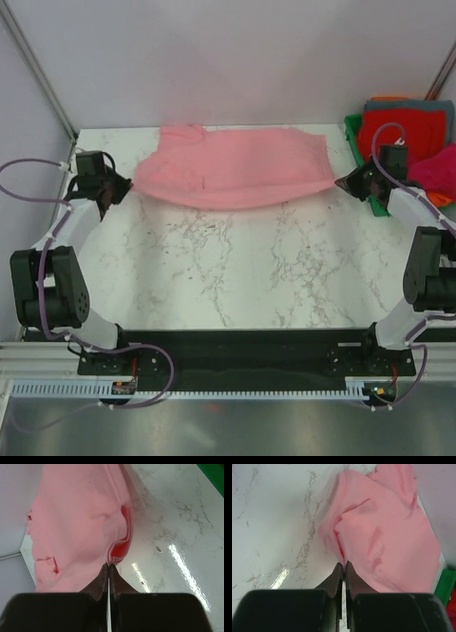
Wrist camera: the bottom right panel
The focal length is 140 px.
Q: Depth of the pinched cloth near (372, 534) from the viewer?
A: around 319 mm
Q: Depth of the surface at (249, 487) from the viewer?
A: around 188 mm
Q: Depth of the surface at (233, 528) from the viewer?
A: around 185 mm
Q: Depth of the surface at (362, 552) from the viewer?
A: around 303 mm
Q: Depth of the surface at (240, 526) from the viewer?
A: around 189 mm
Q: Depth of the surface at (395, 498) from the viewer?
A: around 349 mm
